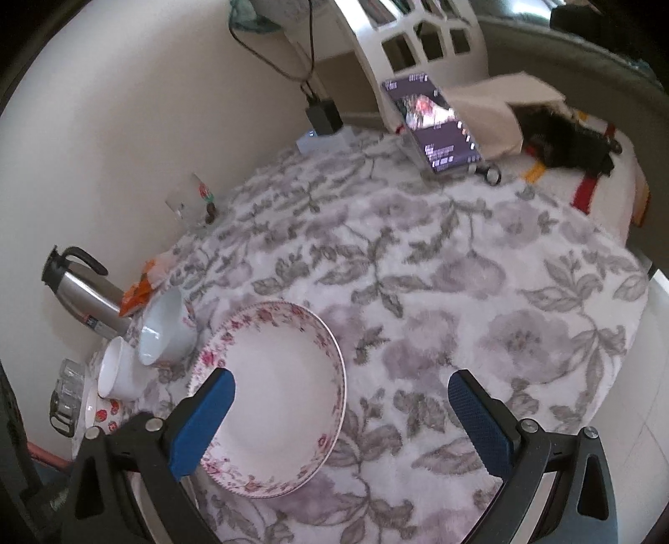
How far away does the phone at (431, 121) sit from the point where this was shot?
10.0 inches.
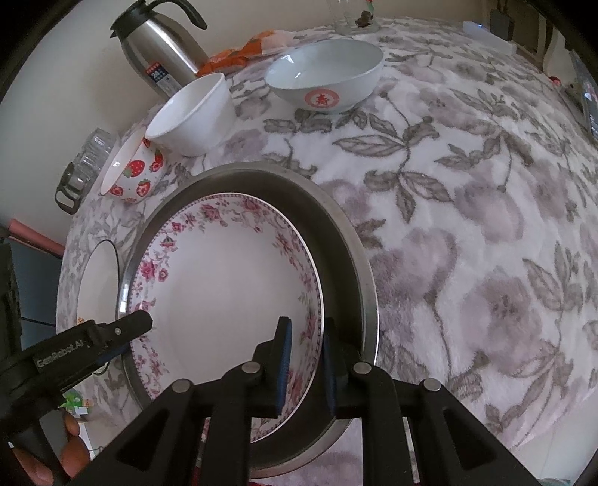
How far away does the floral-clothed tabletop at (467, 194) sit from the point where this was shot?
5.2 inches.
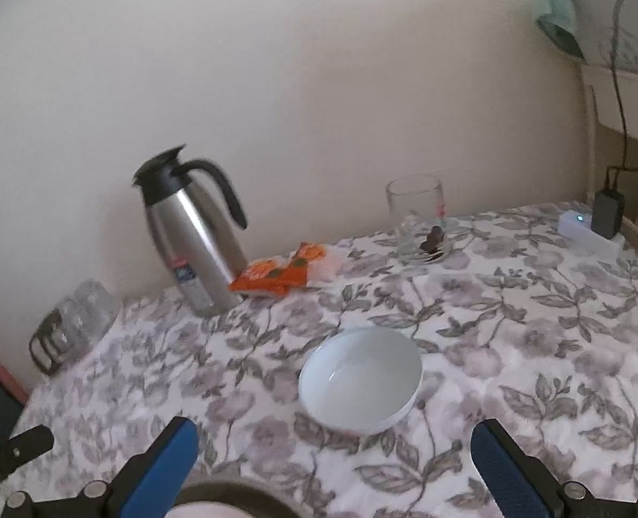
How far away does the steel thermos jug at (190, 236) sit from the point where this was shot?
18.8 inches.
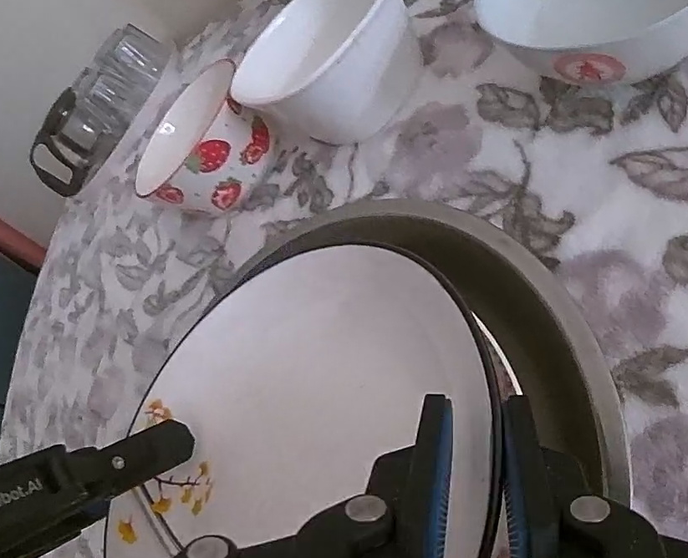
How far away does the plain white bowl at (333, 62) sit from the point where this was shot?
9.4 inches.
